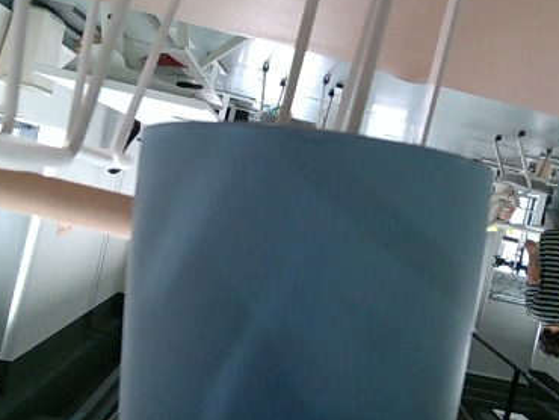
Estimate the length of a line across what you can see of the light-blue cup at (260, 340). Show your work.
Physical span ≈ 6.6 cm
Opposite edges: (125, 327), (466, 362)
Span in the image = sqrt((466 - 125)^2 + (362 - 327)^2) = 343 px
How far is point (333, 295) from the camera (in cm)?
9.6
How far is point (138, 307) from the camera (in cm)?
10.8
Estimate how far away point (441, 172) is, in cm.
10.3
